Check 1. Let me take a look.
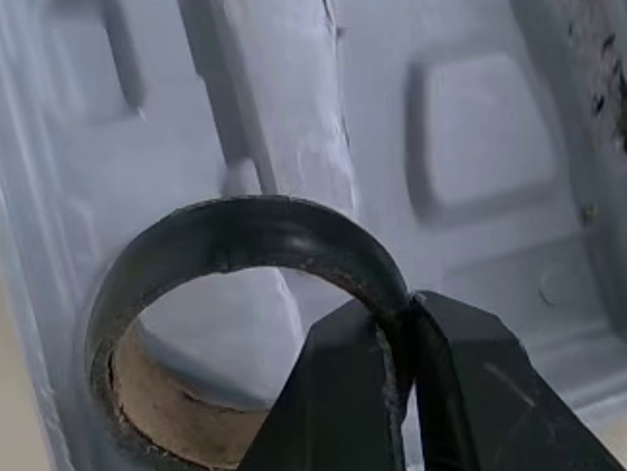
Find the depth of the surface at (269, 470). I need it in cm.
6.7 centimetres.
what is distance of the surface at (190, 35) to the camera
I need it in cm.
12.3 centimetres.
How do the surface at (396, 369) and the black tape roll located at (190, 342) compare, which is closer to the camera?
The surface at (396, 369).
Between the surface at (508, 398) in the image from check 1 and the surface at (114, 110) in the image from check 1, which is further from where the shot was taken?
The surface at (114, 110) in the image from check 1.
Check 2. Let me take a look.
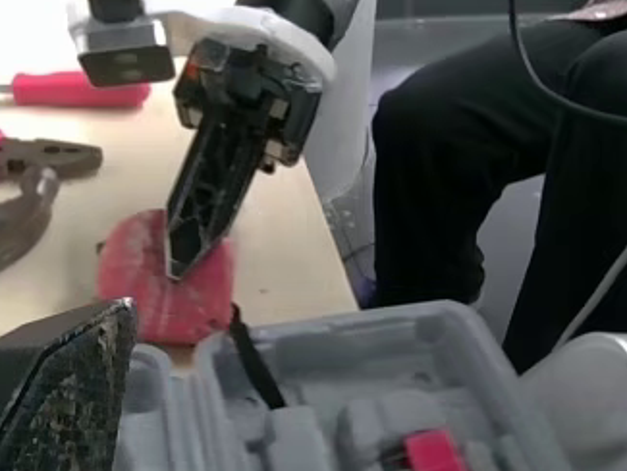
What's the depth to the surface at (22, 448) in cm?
6.8 centimetres.
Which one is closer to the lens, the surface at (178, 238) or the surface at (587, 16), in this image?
The surface at (178, 238).
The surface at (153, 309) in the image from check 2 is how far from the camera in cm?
31.1 centimetres.
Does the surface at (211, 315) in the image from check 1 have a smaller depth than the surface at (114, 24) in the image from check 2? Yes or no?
Yes.
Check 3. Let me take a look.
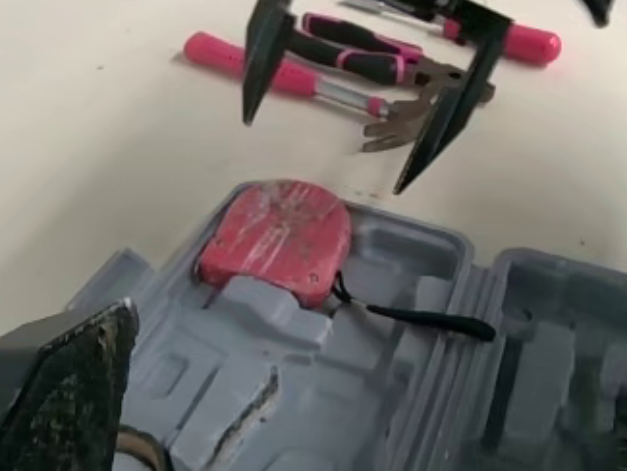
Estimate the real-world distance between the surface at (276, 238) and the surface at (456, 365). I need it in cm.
9.6 centimetres.
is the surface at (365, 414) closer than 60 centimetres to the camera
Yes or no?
Yes.
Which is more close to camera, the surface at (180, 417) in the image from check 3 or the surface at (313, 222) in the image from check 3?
The surface at (180, 417) in the image from check 3.
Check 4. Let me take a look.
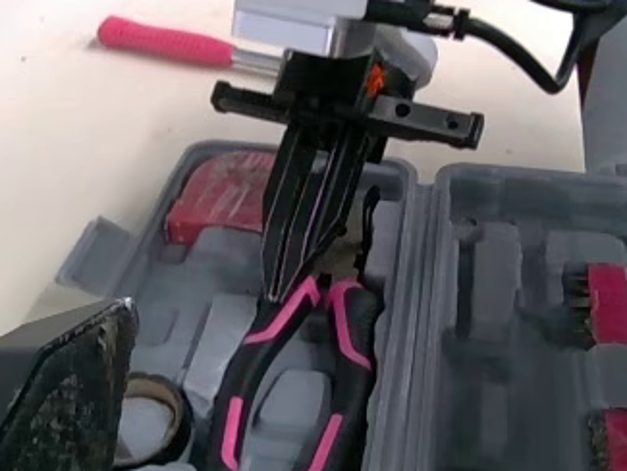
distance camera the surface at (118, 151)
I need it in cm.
40.0 centimetres.
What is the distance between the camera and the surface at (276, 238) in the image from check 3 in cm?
32.6 centimetres.
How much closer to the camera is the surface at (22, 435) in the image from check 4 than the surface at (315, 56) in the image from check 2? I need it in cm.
24.5 centimetres.
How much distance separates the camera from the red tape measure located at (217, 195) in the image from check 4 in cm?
34.6 centimetres.
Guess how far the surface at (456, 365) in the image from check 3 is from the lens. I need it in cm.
27.7 centimetres.
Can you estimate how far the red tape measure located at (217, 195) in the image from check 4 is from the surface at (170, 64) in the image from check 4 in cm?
16.0 centimetres.
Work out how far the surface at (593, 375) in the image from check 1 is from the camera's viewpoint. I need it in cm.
13.0 centimetres.
